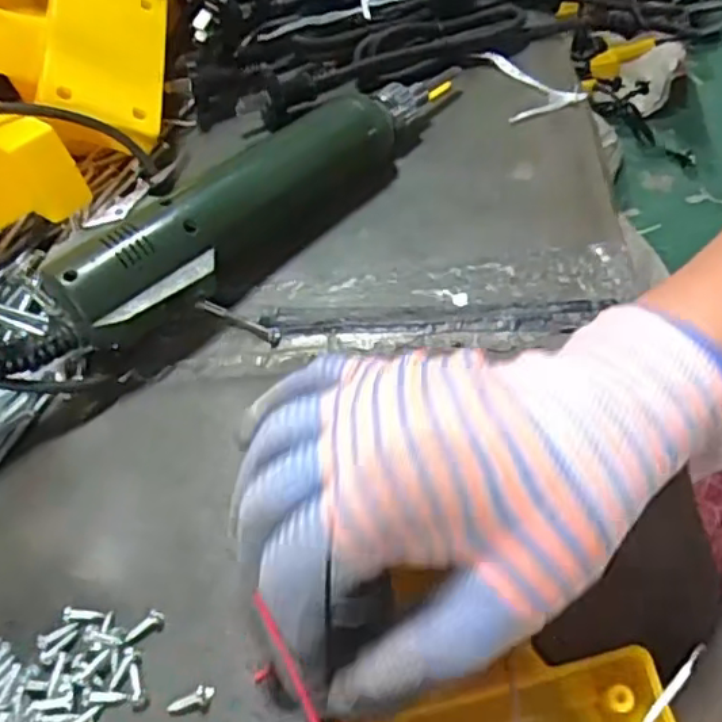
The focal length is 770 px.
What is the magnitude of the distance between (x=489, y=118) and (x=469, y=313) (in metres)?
0.14

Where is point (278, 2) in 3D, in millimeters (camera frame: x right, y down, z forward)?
(-51, -223, 457)

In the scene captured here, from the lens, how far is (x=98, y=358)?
13.58 inches

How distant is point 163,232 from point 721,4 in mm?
1727

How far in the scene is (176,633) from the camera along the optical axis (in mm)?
279

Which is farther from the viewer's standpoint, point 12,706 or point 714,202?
point 714,202

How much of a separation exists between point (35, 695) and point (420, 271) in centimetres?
22.5

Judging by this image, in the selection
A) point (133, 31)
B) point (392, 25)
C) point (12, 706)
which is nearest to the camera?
point (12, 706)

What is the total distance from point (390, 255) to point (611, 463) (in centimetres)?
18.9

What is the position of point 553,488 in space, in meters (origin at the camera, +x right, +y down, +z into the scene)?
(0.050, 0.033, 0.203)

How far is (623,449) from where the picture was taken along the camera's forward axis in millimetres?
208

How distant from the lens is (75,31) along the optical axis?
1.261 ft

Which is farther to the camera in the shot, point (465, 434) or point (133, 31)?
point (133, 31)

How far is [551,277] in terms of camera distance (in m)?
0.35

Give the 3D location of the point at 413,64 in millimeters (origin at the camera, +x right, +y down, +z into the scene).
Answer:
(32, -177, 440)

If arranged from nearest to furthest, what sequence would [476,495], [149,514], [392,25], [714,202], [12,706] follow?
1. [476,495]
2. [12,706]
3. [149,514]
4. [392,25]
5. [714,202]

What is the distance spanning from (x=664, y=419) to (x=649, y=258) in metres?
1.02

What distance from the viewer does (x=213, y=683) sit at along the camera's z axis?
268 millimetres

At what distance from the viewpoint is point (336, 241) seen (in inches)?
14.78

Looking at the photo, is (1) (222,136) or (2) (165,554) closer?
(2) (165,554)

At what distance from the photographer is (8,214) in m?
0.36

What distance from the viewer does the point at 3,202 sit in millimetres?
351

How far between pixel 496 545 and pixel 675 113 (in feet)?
4.93
